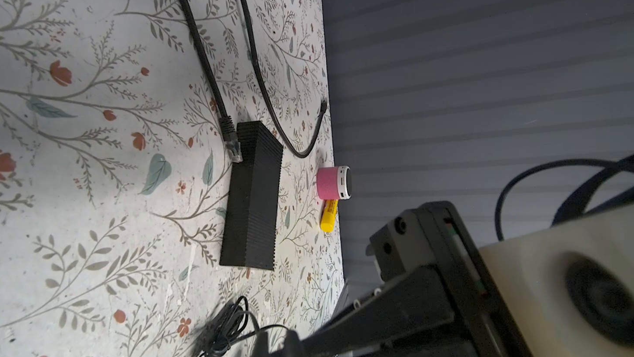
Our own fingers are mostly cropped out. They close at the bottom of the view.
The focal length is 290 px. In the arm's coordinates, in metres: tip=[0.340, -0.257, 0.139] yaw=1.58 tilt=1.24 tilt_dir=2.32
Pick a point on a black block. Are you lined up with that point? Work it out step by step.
Black block: pixel (248, 248)
Spot straight below the gripper: (46, 318)
Offset right in the image ~ 0.149 m
Offset up in the image ~ 0.033 m
Image right, in the arm's axes = (cos(yaw), sin(yaw)) = (cos(1.58), sin(1.58)) = (-0.009, 1.000)
Image up, in the arm's axes = (-sin(yaw), cos(yaw)) = (-1.000, -0.009)
Move = offset right * image right + offset up * image up = 0.149 * (-0.009, 1.000) + 0.033 * (-1.000, -0.009) = (-0.034, 0.149) m
New position = tip + move = (0.340, -0.257) + (-0.034, 0.149) = (0.306, -0.108) m
Length of the move = sqrt((-0.034)**2 + 0.149**2) = 0.153 m
Lined up (within 0.02 m)? 0.153 >= 0.02, so no
